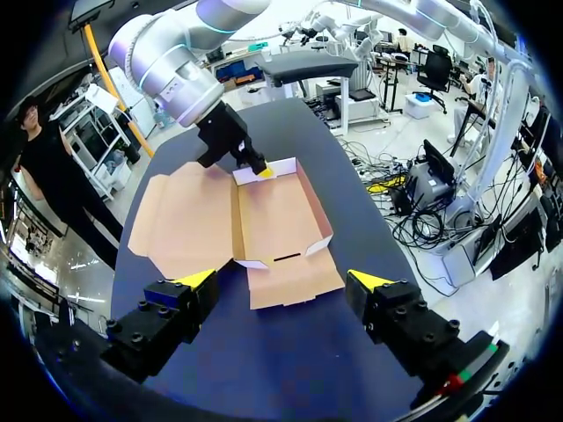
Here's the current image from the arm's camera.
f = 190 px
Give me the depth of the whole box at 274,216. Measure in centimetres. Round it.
That's 35 centimetres.
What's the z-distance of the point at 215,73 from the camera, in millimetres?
Maybe 3200 millimetres.
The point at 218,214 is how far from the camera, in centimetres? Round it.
Its depth is about 31 centimetres.
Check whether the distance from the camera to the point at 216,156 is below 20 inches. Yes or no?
Yes
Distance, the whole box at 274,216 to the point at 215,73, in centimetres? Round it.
I'd say 441 centimetres.
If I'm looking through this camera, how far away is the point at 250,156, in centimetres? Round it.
33 centimetres.
